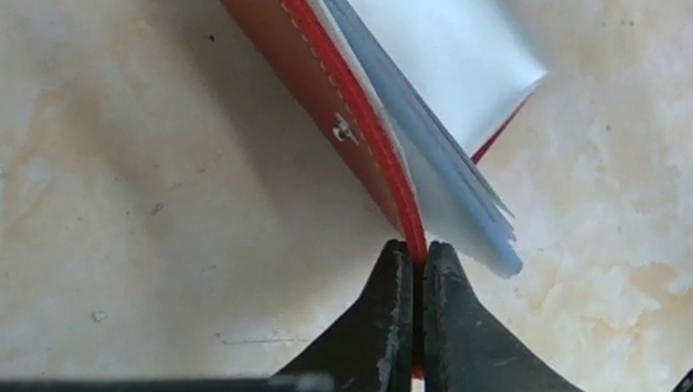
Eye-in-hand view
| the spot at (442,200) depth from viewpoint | 13.9 cm |
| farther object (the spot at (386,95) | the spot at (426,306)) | The spot at (386,95) |
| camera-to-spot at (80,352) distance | 16.7 cm |
